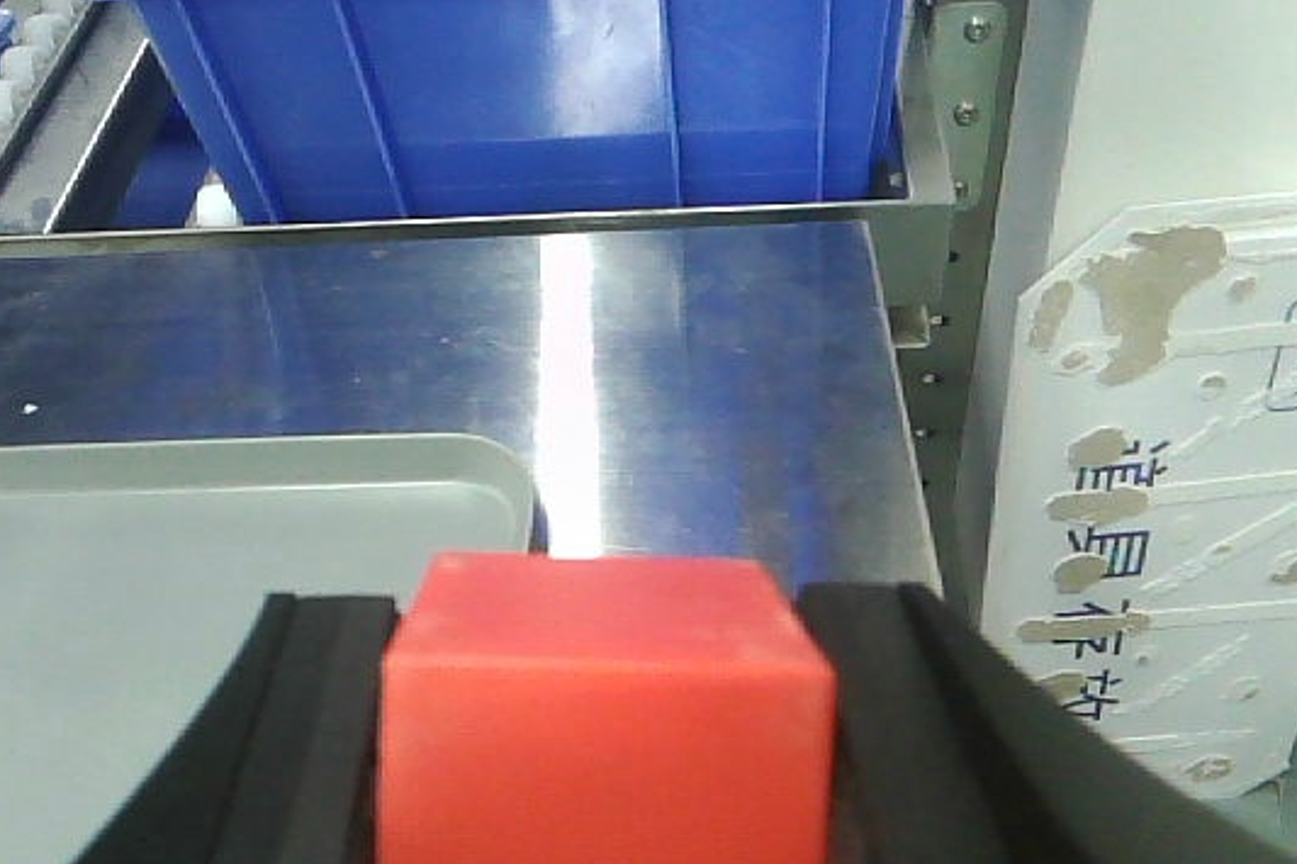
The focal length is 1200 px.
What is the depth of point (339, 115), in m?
0.54
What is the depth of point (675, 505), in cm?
41.6
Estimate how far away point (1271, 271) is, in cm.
81.9
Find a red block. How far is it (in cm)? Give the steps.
Position in the image: (597, 777)
Edges: (378, 761), (835, 761)
Size in pixels = 835 - 378 = 457 px
Real size ~ 3.4 cm
Distance = focal length * real size / size in pixels = 1200 * 3.4 / 457 = 8.9 cm
